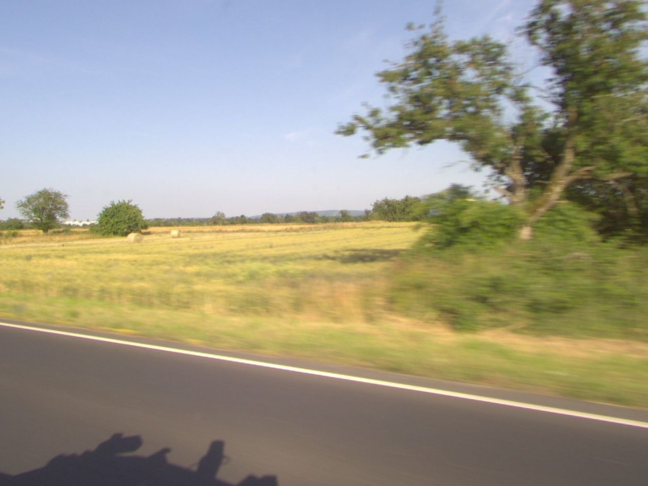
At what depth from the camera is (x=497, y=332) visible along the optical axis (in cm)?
915

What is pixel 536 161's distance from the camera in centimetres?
1957

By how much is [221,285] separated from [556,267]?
858cm

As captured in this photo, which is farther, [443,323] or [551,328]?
[443,323]

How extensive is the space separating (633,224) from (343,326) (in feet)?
63.7

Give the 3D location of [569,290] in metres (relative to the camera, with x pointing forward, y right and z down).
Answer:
(9.90, 4.49, 0.84)

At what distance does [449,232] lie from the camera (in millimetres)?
15515

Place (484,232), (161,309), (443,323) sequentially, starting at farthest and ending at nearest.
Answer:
(484,232)
(161,309)
(443,323)

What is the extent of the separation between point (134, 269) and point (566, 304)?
14.7 metres

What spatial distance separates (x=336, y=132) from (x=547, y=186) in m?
7.81

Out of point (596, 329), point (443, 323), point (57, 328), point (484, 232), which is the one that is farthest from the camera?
point (484, 232)

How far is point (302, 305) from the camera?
1111 centimetres

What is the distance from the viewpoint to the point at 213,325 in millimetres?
8242

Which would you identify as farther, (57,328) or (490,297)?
(490,297)

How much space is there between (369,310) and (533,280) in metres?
3.19

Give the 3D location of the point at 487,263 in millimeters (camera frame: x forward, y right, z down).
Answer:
(11402, 3496, 420)

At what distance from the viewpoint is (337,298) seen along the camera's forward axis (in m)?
10.5

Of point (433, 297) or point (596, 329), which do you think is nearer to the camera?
point (596, 329)

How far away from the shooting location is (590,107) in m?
16.4

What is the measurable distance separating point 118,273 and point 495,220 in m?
12.3

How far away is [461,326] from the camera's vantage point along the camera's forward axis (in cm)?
898

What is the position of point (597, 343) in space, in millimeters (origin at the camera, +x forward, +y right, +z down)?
(8552, 4289, 1514)

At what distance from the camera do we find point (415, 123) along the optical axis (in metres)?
15.3
